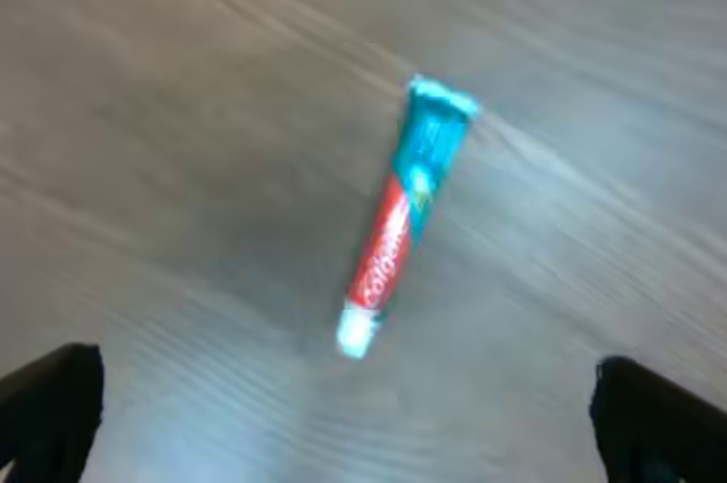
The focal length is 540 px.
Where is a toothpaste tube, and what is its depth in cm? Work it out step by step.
Pixel: (397, 215)
Endpoints: (335, 338), (447, 87)
Apparent size = sqrt((447 - 335)^2 + (338 - 87)^2) = 275 px
Actual size ≈ 15.0 cm
Depth = focal length * actual size / apparent size = 540 * 15.0 / 275 = 29.5 cm
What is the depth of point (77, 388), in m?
0.088
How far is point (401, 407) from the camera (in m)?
0.300
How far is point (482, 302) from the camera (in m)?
0.294
